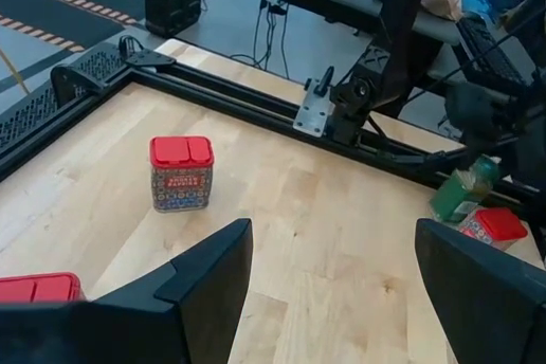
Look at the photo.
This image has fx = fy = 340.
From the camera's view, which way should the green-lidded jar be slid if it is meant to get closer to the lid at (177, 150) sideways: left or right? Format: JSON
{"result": "left"}
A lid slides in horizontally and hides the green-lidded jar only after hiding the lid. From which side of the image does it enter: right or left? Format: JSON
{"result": "left"}
